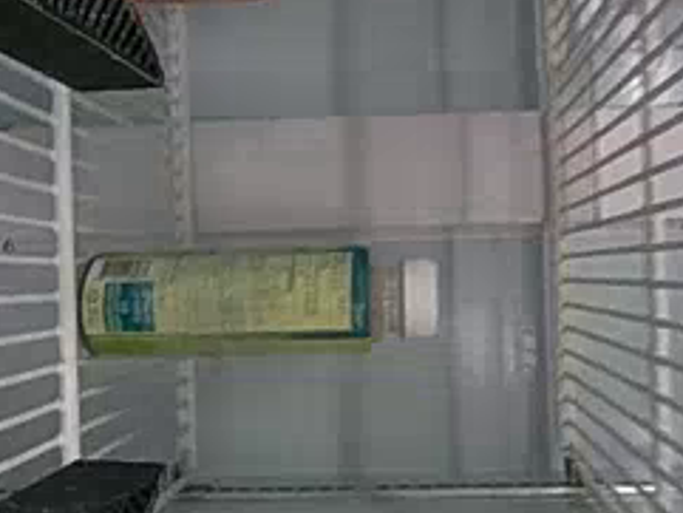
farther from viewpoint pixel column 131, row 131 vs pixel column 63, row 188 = pixel column 131, row 131
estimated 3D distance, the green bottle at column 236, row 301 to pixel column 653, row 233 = 19.8 cm
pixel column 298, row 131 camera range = 47.0 cm
